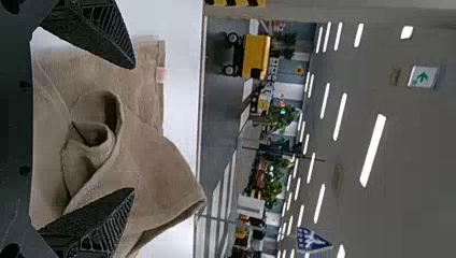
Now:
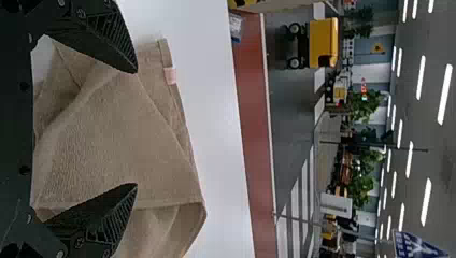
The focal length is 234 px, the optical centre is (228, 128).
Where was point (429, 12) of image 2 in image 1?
[334, 50]
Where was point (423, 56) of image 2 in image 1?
[328, 83]
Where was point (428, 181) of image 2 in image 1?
[323, 186]
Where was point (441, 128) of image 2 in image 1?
[335, 143]
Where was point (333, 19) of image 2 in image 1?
[267, 37]
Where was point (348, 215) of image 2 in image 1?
[260, 215]
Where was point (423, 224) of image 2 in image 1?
[315, 222]
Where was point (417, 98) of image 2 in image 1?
[321, 117]
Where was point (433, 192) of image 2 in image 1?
[326, 196]
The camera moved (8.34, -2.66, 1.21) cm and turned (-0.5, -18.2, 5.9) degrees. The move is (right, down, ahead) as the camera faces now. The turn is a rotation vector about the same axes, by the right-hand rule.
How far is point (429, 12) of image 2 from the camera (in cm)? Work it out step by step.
Match in image 1: (334, 50)
Lens distortion: small
With the camera's turn undone = (334, 50) rotated by (0.5, 18.2, -5.9) degrees = (431, 12)
Shift in x = 431 - 429 = 2 px, too small to triangulate
Depth ~ 653.2 cm
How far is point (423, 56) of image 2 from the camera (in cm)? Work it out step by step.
Match in image 1: (328, 83)
Lens distortion: small
With the camera's turn undone = (328, 83) rotated by (0.5, 18.2, -5.9) degrees = (427, 54)
Shift in x = 427 - 423 = 4 px, too small to triangulate
Depth ~ 690.3 cm
